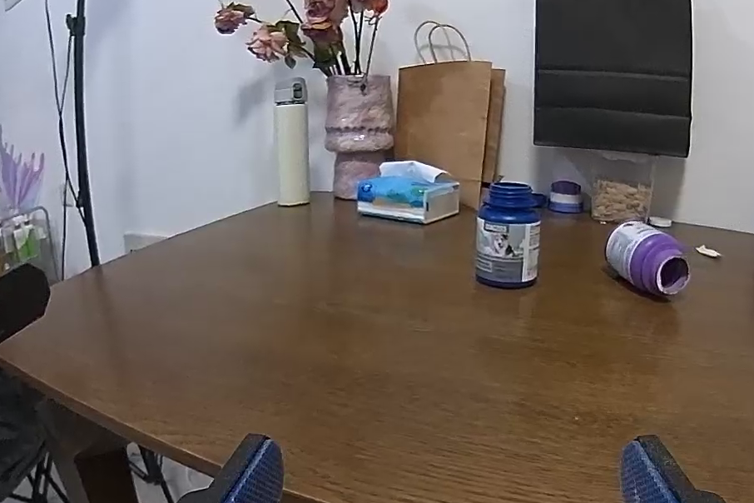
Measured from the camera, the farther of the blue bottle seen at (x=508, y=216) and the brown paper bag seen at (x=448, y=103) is the brown paper bag.
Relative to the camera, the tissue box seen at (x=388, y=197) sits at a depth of 76.7cm.
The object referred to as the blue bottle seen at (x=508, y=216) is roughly 10.3cm long.
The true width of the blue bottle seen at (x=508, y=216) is 6.2cm.
